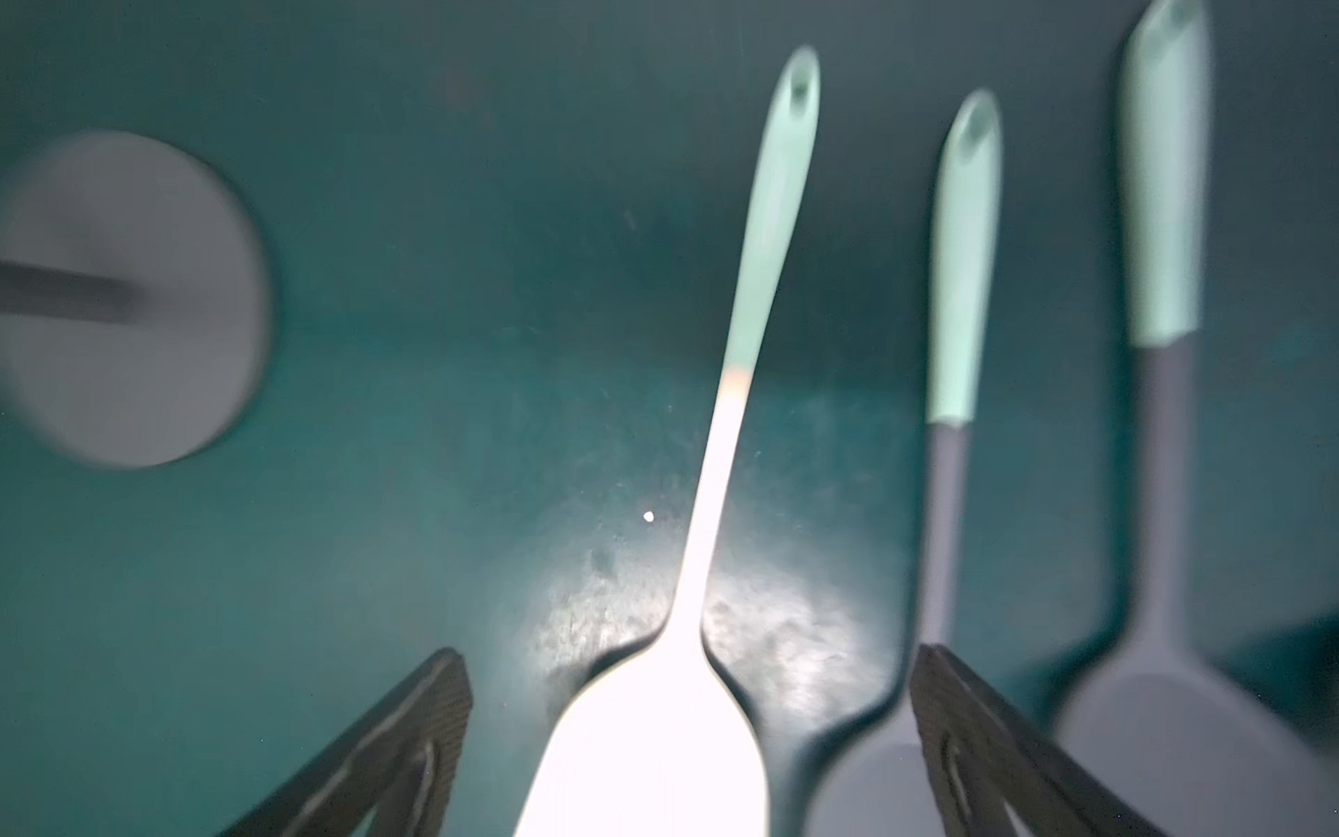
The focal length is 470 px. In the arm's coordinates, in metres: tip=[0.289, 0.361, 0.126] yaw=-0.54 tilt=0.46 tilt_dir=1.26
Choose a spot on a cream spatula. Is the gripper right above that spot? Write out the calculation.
Cream spatula: pixel (696, 549)
Going straight down, the gripper lands at: (716, 531)
Error right in the picture: about -0.008 m
Error up in the picture: about -0.008 m
Picture right, in the arm's axes = (cos(yaw), sin(yaw)) = (cos(-0.54), sin(-0.54)) = (0.858, -0.514)
Picture up, in the arm's axes = (-sin(yaw), cos(yaw)) = (0.514, 0.858)
Move = error right * picture right + error up * picture up = -0.008 * (0.858, -0.514) + (-0.008) * (0.514, 0.858) = (-0.011, -0.003) m
Goal = tip + move = (0.289, 0.361) + (-0.011, -0.003) = (0.278, 0.358) m
Distance to move = sqrt((-0.011)^2 + (-0.003)^2) = 0.011 m
Lined up (within 0.02 m)? 0.011 < 0.02, so yes
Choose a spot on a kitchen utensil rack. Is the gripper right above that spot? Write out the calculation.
Kitchen utensil rack: pixel (131, 298)
Going straight down, the gripper lands at: (716, 531)
Error right in the picture: about -0.272 m
Error up in the picture: about 0.094 m
Picture right, in the arm's axes = (cos(yaw), sin(yaw)) = (cos(-0.54), sin(-0.54)) = (0.858, -0.514)
Picture up, in the arm's axes = (-sin(yaw), cos(yaw)) = (0.514, 0.858)
Move = error right * picture right + error up * picture up = -0.272 * (0.858, -0.514) + 0.094 * (0.514, 0.858) = (-0.185, 0.220) m
Goal = tip + move = (0.289, 0.361) + (-0.185, 0.220) = (0.104, 0.581) m
Distance to move = sqrt((-0.185)^2 + 0.220^2) = 0.287 m
Lined up (within 0.02 m)? 0.287 >= 0.02, so no
